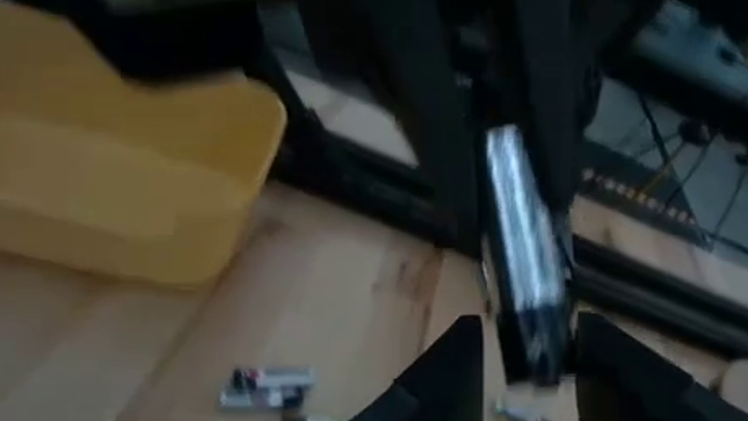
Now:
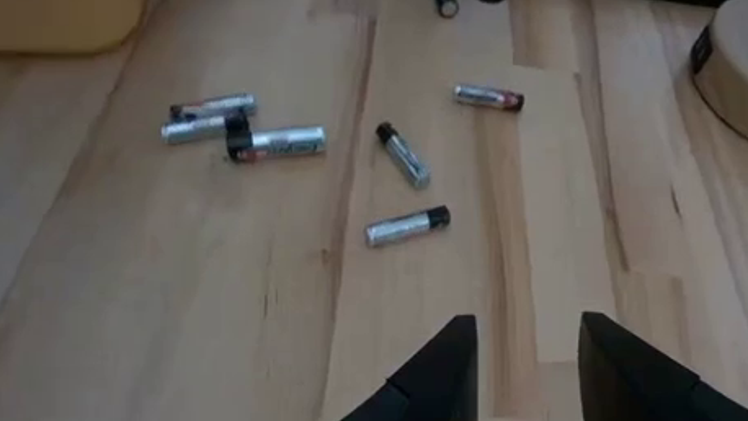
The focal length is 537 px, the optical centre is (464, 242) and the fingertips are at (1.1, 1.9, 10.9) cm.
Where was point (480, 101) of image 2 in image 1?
out of view
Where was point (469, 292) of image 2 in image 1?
out of view
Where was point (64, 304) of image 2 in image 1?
out of view
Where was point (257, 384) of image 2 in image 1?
out of view
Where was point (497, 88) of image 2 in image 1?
[534, 416]
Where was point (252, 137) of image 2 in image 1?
out of view
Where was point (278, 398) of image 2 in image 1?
out of view
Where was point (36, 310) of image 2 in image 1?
out of view
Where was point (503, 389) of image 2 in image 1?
out of view
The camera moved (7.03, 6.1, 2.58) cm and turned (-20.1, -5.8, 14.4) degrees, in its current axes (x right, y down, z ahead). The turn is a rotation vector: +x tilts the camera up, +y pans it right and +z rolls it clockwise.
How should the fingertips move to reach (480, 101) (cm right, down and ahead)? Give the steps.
Same point in image 1: out of view, so can't triangulate
Depth ≈ 32.5 cm
Right of the camera = (x − centre x) × depth ÷ focal length = (480 − 464) × 32.5 ÷ 537 = 1.0 cm
Down from the camera = (y − centre y) × depth ÷ focal length = (101 − 242) × 32.5 ÷ 537 = -8.5 cm
From the fingertips = (right, down, depth) − fingertips = (1.0, -8.5, 32.5) − (1.1, 1.9, 10.9) = (-0.1, -10.4, 21.6) cm
Is that point where the fingertips would close? no
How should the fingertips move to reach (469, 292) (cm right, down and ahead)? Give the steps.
Same point in image 1: out of view, so can't triangulate
Depth ≈ 25.7 cm
Right of the camera = (x − centre x) × depth ÷ focal length = (469 − 464) × 25.7 ÷ 537 = 0.2 cm
Down from the camera = (y − centre y) × depth ÷ focal length = (292 − 242) × 25.7 ÷ 537 = 2.4 cm
From the fingertips = (right, down, depth) − fingertips = (0.2, 2.4, 25.7) − (1.1, 1.9, 10.9) = (-0.9, 0.5, 14.8) cm
Is that point where the fingertips would close? no
